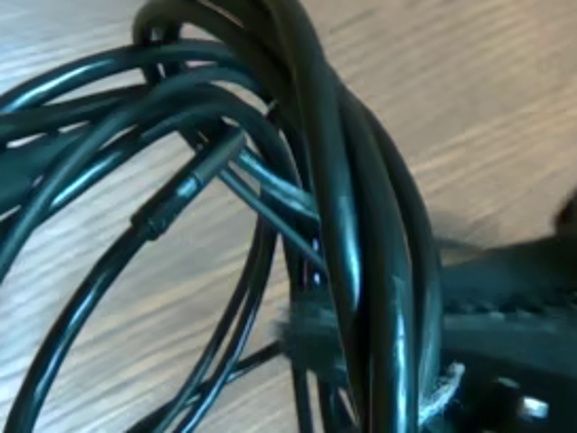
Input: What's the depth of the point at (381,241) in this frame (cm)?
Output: 8.9 cm
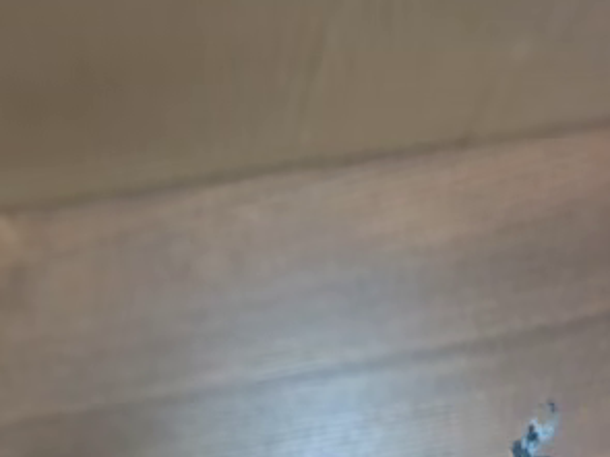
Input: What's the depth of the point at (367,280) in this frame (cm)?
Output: 52.3 cm
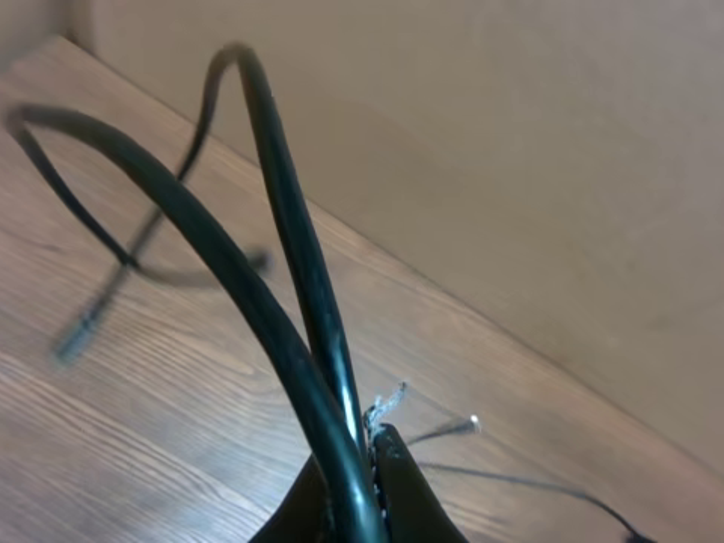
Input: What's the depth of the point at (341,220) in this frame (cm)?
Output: 72.2 cm
